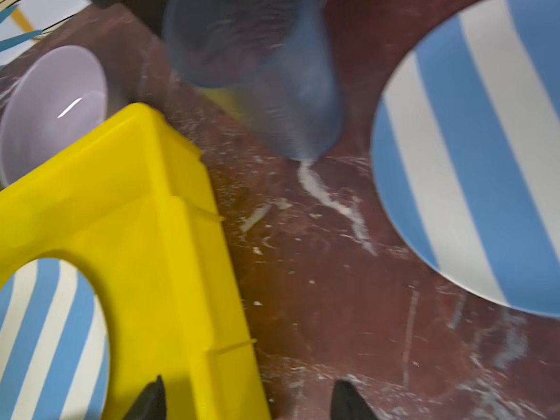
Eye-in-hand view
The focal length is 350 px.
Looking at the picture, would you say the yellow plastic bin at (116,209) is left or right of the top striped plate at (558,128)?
left
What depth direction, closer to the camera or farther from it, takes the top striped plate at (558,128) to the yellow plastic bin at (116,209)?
farther
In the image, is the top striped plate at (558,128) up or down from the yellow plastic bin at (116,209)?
up
